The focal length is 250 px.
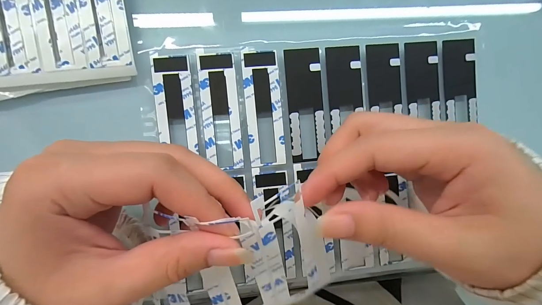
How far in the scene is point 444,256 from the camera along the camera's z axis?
0.101 metres

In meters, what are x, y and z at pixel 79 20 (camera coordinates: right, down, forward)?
(-0.129, -0.089, 0.170)

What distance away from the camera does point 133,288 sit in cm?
9.9

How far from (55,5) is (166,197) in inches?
6.75

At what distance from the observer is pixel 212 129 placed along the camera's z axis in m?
0.189

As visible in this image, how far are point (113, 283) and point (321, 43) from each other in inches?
7.66

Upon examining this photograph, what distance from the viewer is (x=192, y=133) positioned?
188 mm

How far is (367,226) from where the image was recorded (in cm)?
11.2

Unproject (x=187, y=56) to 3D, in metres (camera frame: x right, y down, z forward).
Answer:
(-0.061, -0.070, 0.185)

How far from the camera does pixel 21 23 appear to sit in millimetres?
167

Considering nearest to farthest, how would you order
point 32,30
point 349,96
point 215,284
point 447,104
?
point 215,284 → point 32,30 → point 447,104 → point 349,96

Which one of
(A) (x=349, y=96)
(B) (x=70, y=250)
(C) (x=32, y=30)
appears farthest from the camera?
(A) (x=349, y=96)

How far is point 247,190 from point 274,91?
7.9 cm

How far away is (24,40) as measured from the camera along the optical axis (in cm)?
16.7

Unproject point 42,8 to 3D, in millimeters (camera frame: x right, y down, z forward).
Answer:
(-152, -96, 168)

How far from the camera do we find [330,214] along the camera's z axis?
116mm

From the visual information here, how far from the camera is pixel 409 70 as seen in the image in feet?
0.667

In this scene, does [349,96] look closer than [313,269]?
No

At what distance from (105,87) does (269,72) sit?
0.118m

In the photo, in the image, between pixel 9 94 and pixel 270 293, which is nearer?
pixel 270 293

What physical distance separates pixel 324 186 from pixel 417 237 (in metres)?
0.044

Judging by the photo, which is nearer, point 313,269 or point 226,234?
point 226,234

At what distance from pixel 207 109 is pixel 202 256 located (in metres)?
0.113
